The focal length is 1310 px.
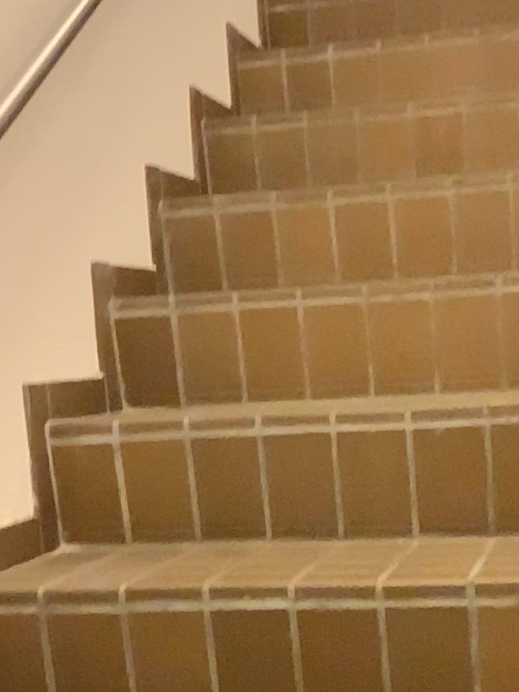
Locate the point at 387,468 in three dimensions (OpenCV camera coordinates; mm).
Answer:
(173, 166, 1755)

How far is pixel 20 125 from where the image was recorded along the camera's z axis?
1.94 m

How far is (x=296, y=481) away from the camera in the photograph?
1.79m

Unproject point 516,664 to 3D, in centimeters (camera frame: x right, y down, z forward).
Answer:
(29, 36, 144)

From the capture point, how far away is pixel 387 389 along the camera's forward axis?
1.94m

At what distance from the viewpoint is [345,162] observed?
8.32ft

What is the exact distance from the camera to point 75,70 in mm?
2146

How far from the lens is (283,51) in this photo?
3029 millimetres

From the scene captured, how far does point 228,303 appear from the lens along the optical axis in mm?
2133

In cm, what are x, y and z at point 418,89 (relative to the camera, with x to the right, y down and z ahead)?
(33, -53, 275)

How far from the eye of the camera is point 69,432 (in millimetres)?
1889

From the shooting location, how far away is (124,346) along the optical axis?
7.00 feet
